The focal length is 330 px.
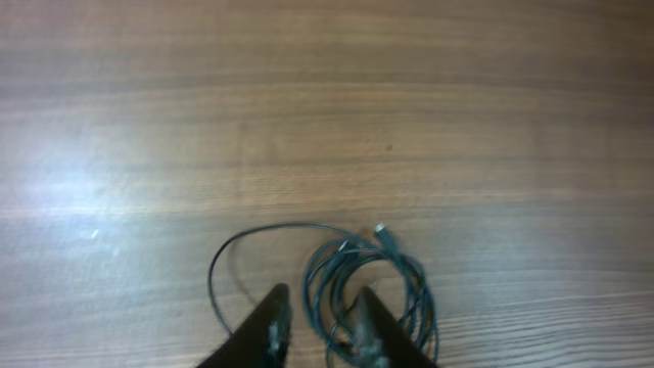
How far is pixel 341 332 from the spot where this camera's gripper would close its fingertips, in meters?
0.277

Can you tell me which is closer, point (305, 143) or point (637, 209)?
point (305, 143)

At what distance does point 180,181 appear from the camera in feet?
1.144

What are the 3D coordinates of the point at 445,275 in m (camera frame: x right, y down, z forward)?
(0.133, 0.102, 0.374)

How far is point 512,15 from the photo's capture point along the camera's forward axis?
0.458 meters

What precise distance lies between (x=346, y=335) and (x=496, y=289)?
181 millimetres

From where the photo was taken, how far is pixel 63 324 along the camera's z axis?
0.308m

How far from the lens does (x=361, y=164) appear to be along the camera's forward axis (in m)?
0.383

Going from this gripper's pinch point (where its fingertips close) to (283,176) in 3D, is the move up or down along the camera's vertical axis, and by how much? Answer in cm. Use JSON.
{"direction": "up", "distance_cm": 4.3}

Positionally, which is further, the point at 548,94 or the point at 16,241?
the point at 548,94

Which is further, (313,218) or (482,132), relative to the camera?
(482,132)

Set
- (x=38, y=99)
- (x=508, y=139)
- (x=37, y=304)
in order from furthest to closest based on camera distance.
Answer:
(x=508, y=139) > (x=38, y=99) > (x=37, y=304)

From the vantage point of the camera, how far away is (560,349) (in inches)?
14.88

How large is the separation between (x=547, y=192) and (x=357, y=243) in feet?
0.837

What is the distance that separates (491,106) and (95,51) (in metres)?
0.472

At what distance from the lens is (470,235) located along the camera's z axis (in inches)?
15.24

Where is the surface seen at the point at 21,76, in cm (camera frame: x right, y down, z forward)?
(-32.1, -11.4, 34.5)

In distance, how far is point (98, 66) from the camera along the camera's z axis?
35.8 centimetres

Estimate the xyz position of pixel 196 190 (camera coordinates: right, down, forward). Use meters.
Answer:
(-0.138, 0.006, 0.350)

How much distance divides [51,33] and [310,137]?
0.303 meters

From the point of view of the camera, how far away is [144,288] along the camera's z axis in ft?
1.062

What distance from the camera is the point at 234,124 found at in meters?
0.369

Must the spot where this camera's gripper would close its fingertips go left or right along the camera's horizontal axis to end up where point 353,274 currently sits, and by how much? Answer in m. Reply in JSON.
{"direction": "right", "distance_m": 0.028}

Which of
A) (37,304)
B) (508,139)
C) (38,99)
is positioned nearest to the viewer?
(37,304)

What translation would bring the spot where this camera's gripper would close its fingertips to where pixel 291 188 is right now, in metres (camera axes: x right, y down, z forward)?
(-0.039, -0.030, 0.270)

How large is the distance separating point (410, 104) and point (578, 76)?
258 mm

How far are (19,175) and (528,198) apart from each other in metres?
0.562
